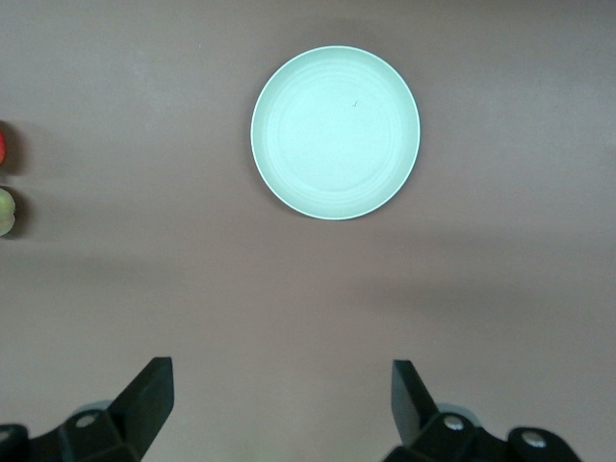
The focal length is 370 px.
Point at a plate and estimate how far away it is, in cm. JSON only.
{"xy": [334, 130], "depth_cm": 51.2}
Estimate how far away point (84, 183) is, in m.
0.538
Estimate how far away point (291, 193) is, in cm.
52.5
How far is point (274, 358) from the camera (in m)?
0.589
